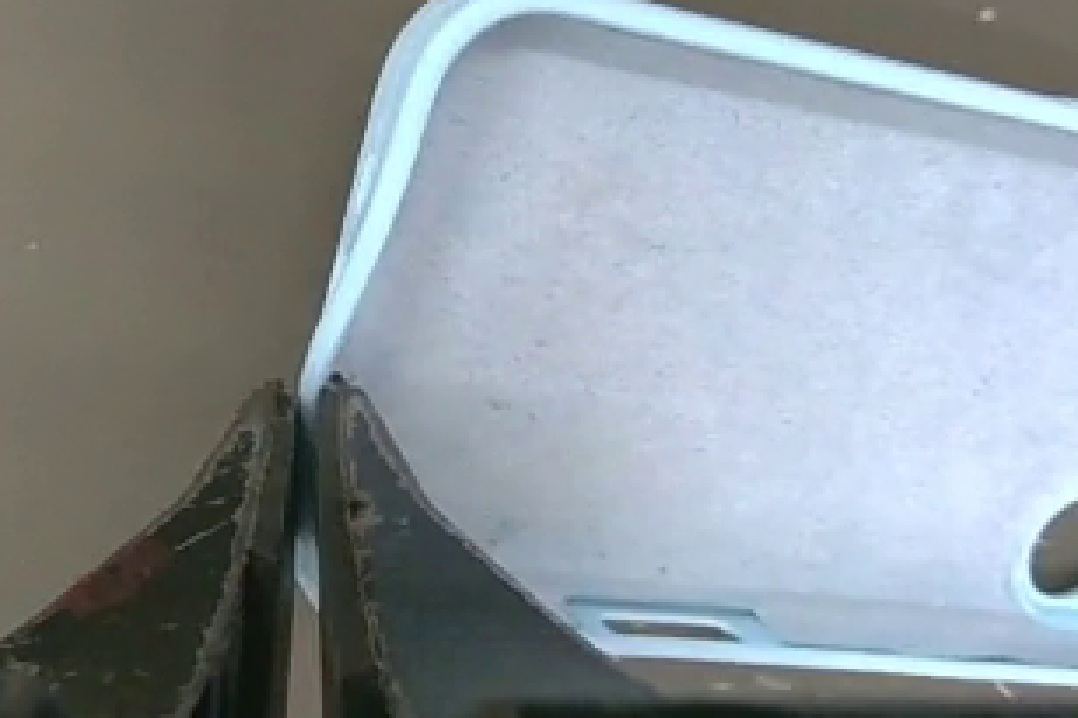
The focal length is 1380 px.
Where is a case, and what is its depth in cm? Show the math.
Position in the image: (799, 351)
Edge pixels: (804, 668), (940, 70)
Size in the image = √((940 - 804)² + (668 - 70)²) = 613 px
True size ≈ 8.3 cm
Distance from the camera = focal length · true size / size in the image = 1380 · 8.3 / 613 = 18.7 cm
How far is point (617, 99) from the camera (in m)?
0.162
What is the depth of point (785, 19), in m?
0.166
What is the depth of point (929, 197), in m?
0.172
